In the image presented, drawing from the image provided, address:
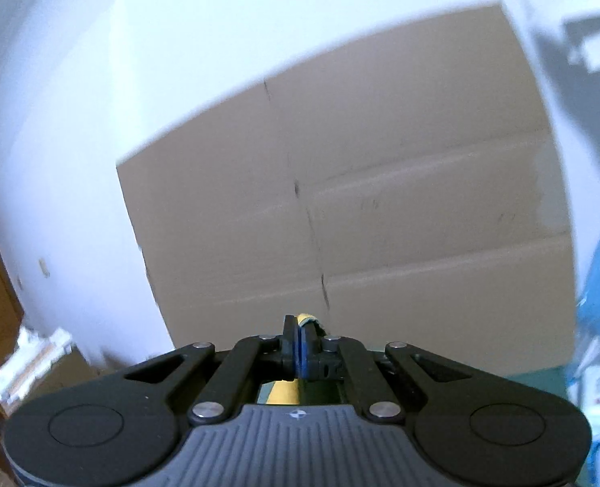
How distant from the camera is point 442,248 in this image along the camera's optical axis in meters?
0.459

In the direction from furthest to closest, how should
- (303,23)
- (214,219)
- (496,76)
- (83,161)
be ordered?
(83,161) → (214,219) → (303,23) → (496,76)

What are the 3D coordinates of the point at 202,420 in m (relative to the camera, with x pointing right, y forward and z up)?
(-0.019, 0.051, -0.035)

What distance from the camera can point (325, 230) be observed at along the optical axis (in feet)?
1.748

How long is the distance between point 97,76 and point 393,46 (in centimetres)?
83.3

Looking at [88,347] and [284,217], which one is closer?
[284,217]

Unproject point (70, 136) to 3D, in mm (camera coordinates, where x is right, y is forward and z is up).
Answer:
(-780, 772, 379)

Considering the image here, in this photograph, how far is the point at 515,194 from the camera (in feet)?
1.294

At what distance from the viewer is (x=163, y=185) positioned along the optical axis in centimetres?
64.7

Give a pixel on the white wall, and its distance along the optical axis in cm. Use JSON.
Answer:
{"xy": [74, 108], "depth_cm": 73.8}

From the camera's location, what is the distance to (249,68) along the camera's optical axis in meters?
0.532

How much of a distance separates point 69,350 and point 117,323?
0.244m

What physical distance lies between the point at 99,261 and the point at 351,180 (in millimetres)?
856

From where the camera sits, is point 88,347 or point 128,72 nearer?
point 128,72

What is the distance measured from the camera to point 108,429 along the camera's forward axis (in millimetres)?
42

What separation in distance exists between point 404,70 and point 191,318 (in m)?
0.703

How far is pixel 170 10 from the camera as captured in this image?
1.771 feet

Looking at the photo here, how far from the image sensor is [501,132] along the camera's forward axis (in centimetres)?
38.2
